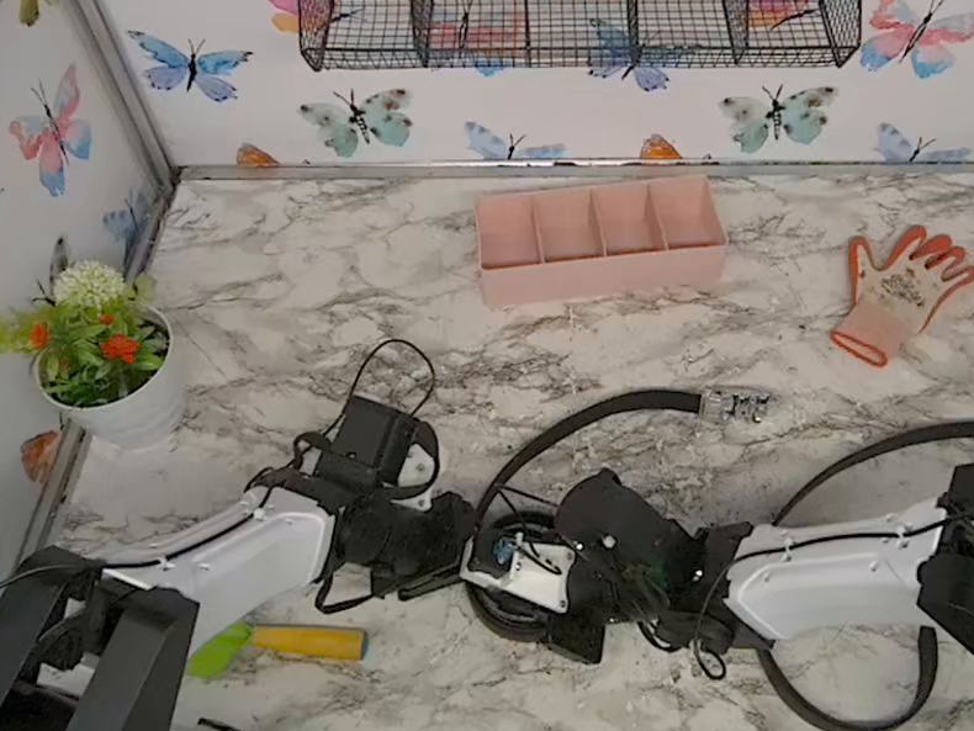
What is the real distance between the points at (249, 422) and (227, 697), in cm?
27.9
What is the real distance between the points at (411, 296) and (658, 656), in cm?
49.2
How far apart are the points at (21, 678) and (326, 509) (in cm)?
21.8
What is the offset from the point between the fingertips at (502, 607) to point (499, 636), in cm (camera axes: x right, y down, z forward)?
-0.2, 2.7, 0.0
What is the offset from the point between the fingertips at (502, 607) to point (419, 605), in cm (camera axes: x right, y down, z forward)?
-7.8, 0.6, 1.9
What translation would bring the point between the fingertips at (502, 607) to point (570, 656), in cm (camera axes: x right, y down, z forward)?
6.1, 1.2, -7.8
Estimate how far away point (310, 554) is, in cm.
63.5
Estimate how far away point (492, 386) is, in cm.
103.0
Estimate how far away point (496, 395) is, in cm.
102.5
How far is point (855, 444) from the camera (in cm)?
98.5
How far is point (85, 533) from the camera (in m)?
0.921
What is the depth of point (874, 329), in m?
1.068
